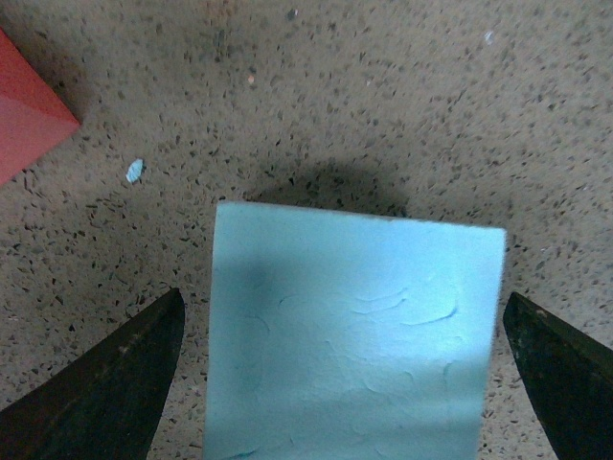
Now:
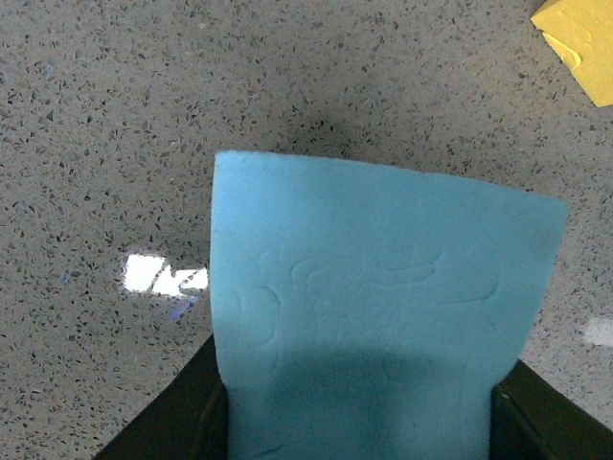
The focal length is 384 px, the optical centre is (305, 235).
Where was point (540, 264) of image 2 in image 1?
moved
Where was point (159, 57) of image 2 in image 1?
[515, 160]
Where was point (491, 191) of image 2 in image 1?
moved
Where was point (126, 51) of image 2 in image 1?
[481, 164]
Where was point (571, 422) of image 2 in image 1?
on the gripper
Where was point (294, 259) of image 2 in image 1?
moved
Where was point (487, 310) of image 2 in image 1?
moved
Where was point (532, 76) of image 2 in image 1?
out of view
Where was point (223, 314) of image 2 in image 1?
moved
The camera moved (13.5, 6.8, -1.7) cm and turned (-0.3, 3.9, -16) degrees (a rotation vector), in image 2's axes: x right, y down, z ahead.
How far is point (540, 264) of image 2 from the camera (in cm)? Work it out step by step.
Match in image 1: it moved, so can't triangulate
Depth by eye: about 6.5 cm
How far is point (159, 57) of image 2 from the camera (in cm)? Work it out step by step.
Match in image 1: (515, 160)
Lens distortion: small
Without the rotation = (515, 160) rotated by (0.3, -3.9, 16) degrees = (495, 216)
Disparity in x = 495 - 159 = 336 px
Pixels from centre = 495 - 305 = 190 px
Depth = (focal length * move right - pixels from centre * move ahead) / disparity = (384 * 13.5 - 190 * (-1.7)) / 336 = (5184 - (-323)) / 336 = 5507 / 336 = 16.4 cm
